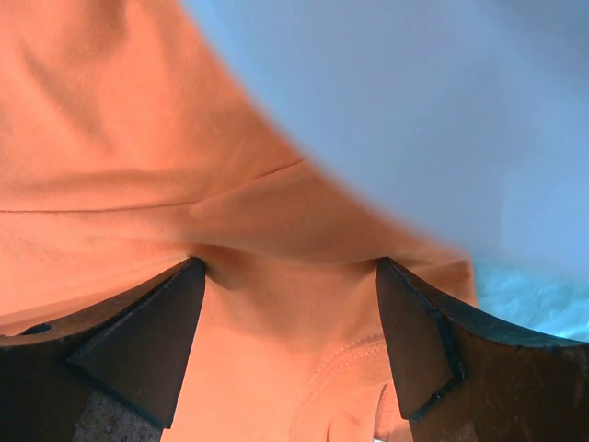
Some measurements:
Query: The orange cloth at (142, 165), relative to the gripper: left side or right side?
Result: Left.
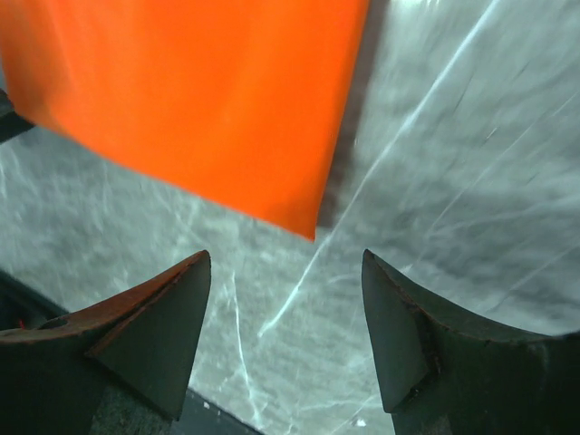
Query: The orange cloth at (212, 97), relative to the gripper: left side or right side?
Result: Left.
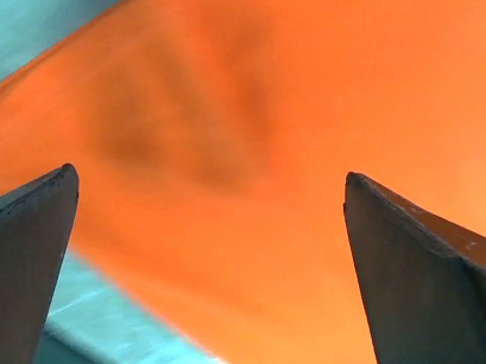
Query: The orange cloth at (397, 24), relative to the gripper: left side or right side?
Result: Right.
